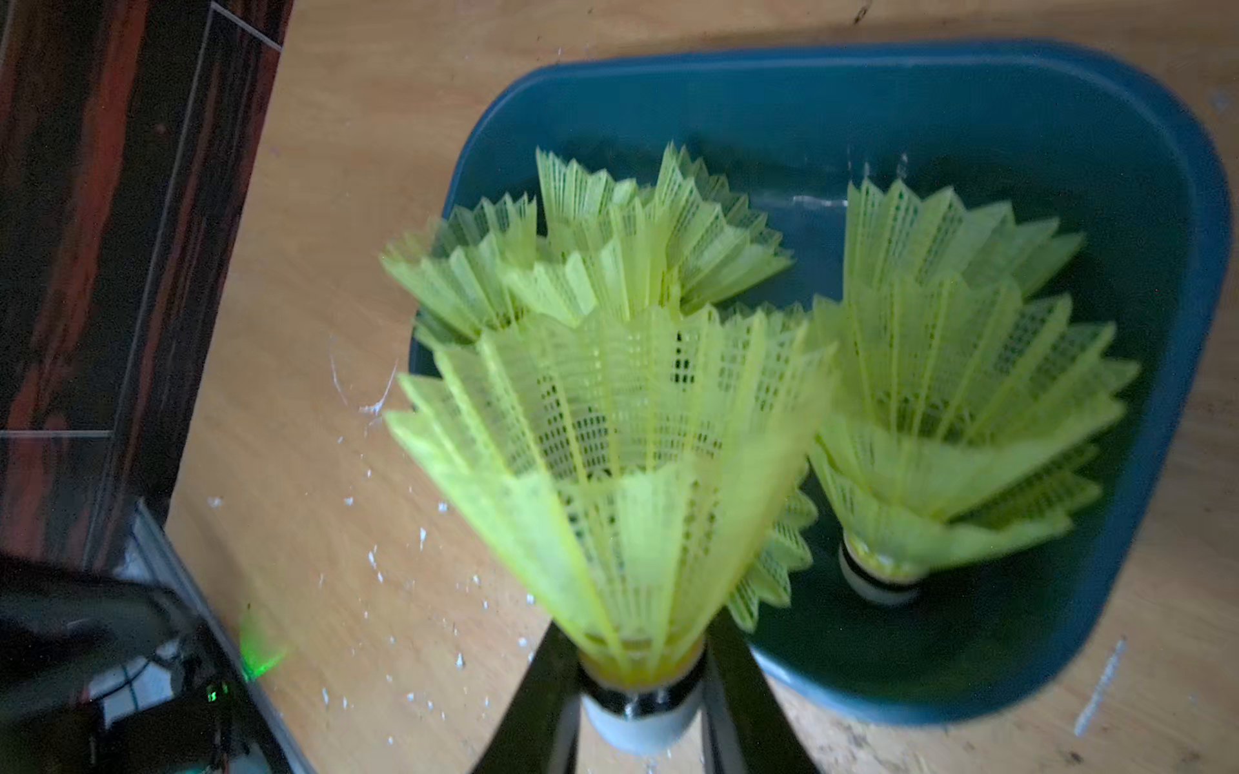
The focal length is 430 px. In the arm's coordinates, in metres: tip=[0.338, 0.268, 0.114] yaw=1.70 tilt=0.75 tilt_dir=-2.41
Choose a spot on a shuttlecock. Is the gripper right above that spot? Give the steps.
Shuttlecock: pixel (978, 385)
Where the gripper would land: (739, 542)
Gap right in the picture ≈ 0.075 m
Gap up in the picture ≈ 0.052 m
Picture right, in the arm's axes = (cos(yaw), sin(yaw)) = (cos(1.70), sin(1.70)) = (-0.129, 0.992)
Picture up, in the arm's axes = (-sin(yaw), cos(yaw)) = (-0.992, -0.129)
Move = gap right × picture right + gap up × picture up = 0.075 × (-0.129, 0.992) + 0.052 × (-0.992, -0.129) = (-0.061, 0.068) m
New position = tip + move = (0.338, 0.268) + (-0.061, 0.068) = (0.277, 0.336) m
Length of the move = √((-0.061)² + 0.068²) = 0.091 m
Lined up (within 0.02 m)? 0.091 ≥ 0.02, so no
